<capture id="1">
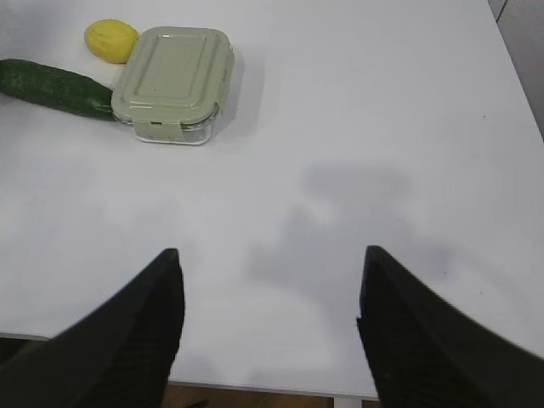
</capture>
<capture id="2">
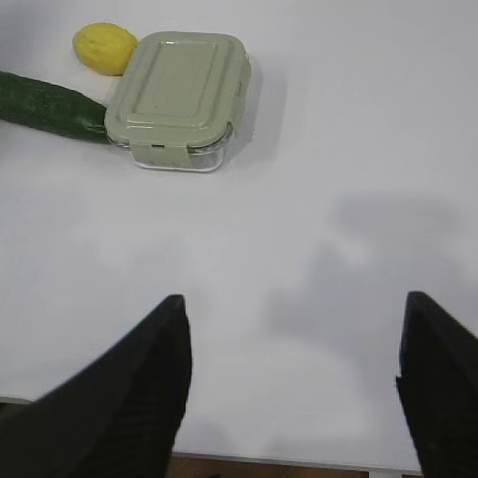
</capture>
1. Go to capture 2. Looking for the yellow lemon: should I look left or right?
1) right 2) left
2
